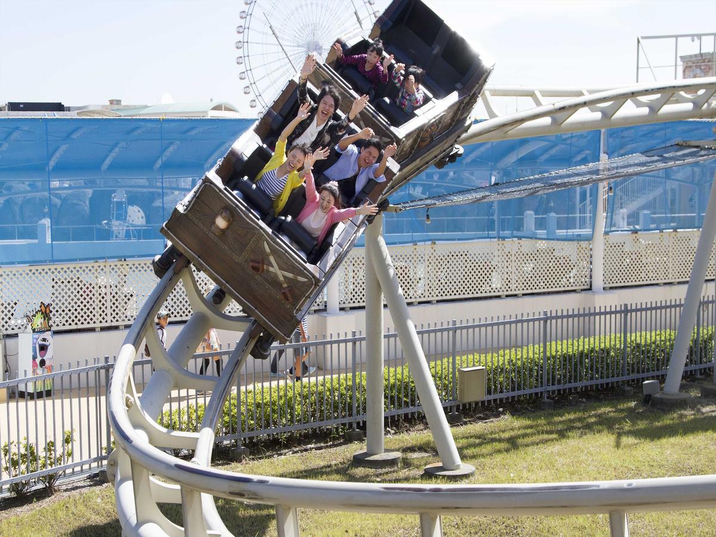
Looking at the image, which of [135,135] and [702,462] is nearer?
[702,462]

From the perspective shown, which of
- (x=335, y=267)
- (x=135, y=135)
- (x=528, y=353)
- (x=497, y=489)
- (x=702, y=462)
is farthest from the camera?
(x=135, y=135)

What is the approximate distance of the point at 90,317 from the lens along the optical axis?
13.2 metres

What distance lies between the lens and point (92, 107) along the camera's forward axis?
1132 inches

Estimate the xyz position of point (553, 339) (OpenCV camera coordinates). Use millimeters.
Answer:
(3650, 1321, 15500)

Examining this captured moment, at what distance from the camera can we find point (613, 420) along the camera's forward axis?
1027 centimetres

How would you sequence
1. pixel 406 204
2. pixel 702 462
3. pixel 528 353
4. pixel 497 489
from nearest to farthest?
pixel 497 489 < pixel 702 462 < pixel 406 204 < pixel 528 353

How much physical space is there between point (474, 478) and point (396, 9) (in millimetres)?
5159

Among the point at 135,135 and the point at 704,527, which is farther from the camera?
the point at 135,135

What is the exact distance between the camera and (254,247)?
19.2 feet

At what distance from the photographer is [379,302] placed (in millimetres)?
8625

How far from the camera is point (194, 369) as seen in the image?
12602 millimetres

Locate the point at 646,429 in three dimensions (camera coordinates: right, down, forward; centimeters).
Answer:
(338, 189, 972)

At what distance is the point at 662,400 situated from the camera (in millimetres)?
10938

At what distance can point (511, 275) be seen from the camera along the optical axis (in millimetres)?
16734

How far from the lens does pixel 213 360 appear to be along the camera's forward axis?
370 inches

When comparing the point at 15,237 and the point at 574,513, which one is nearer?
the point at 574,513

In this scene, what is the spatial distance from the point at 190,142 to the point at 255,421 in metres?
6.66

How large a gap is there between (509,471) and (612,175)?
4.64 meters

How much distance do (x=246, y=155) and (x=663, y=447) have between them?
18.1ft

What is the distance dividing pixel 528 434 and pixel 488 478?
1.90 meters

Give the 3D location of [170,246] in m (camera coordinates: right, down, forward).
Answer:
(-1.41, -0.16, 6.26)

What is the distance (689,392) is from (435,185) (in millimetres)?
6916
